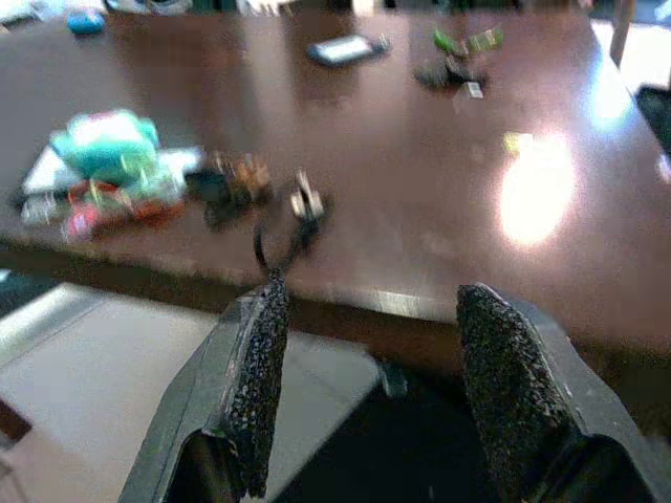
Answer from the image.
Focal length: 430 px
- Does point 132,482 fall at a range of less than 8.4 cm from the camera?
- Yes.
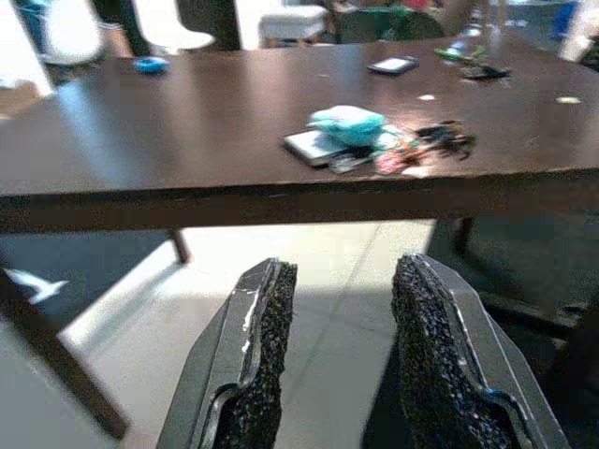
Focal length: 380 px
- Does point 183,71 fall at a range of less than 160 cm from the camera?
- Yes.
